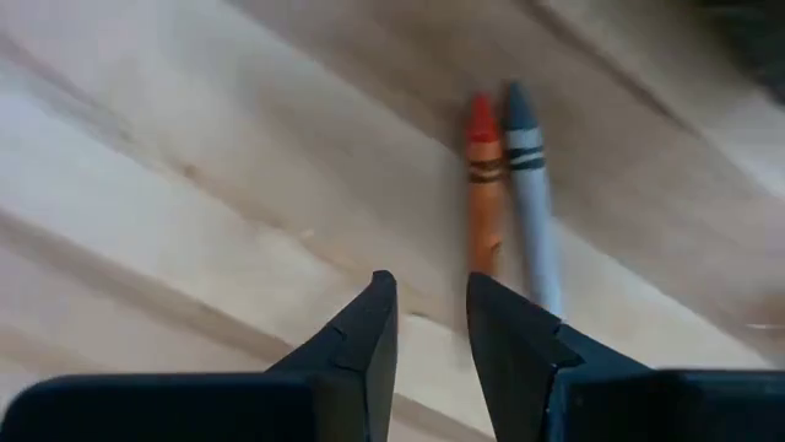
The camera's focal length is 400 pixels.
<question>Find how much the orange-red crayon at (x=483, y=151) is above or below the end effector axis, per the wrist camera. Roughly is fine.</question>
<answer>0.03 metres up.</answer>
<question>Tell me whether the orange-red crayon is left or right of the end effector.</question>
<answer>Right.</answer>
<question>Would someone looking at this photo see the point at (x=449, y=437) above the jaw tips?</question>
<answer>No.</answer>
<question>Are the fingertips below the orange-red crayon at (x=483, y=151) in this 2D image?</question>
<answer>Yes.</answer>
